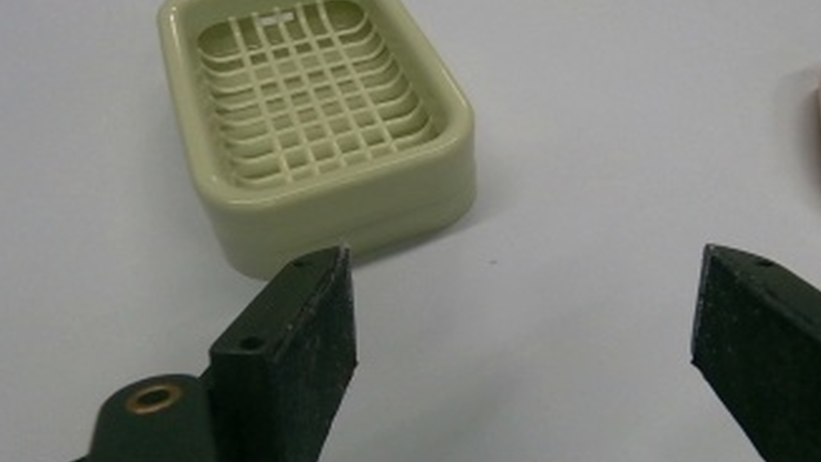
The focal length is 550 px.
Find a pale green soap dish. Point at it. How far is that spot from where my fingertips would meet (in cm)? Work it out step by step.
Where the fingertips would meet: at (513, 287), depth ≈ 11.4 cm
Pale green soap dish: at (325, 111), depth ≈ 19.4 cm
Ahead = object depth − fingertip depth = 19.4 − 11.4 = 8.0 cm
Right of the fingertips ≈ -6.0 cm
Down from the fingertips ≈ -5.7 cm
Distance = √(ahead² + right² + down²) = √(8.0² + (-6.0)² + (-5.7)²) = 11.5 cm
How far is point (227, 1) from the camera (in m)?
0.209
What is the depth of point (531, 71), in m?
0.232
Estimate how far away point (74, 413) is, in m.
0.143
